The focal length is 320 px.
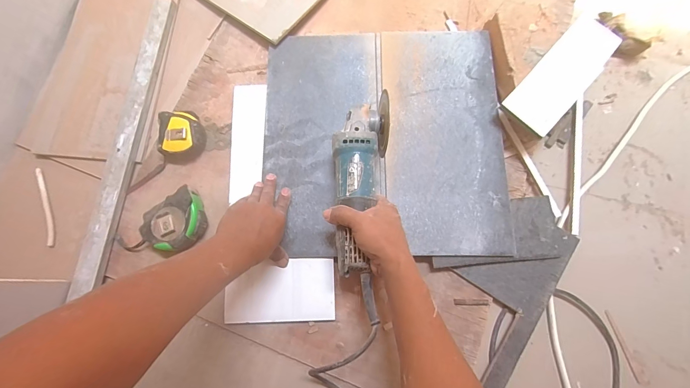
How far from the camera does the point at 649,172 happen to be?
1.810 ft

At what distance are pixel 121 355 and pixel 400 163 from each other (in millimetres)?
416

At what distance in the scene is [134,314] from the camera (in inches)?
9.10

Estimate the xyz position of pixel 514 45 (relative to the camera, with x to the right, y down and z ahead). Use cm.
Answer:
(27.9, -24.5, 53.4)

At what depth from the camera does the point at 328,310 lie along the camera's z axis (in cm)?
48.8

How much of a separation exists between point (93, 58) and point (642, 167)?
3.232 ft

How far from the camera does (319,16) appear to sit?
607mm

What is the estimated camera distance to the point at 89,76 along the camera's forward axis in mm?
575

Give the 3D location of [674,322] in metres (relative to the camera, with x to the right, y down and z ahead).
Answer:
(0.517, 0.202, 0.507)

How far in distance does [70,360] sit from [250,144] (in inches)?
15.66

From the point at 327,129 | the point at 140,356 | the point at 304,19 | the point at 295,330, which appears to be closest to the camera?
the point at 140,356

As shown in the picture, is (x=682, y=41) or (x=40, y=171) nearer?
(x=40, y=171)

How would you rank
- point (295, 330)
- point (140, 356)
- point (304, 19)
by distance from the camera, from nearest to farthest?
1. point (140, 356)
2. point (295, 330)
3. point (304, 19)

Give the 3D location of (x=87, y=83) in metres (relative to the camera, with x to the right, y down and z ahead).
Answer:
(-0.455, -0.195, 0.572)

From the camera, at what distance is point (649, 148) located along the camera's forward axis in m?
0.560

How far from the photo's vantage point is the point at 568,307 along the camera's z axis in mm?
497

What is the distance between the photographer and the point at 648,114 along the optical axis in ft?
1.833

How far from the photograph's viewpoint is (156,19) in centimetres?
58.3

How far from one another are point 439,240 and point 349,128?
21.6cm

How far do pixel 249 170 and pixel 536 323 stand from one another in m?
0.505

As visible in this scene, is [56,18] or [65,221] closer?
[65,221]

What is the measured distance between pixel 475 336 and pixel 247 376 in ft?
1.140

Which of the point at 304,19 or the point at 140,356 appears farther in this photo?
the point at 304,19
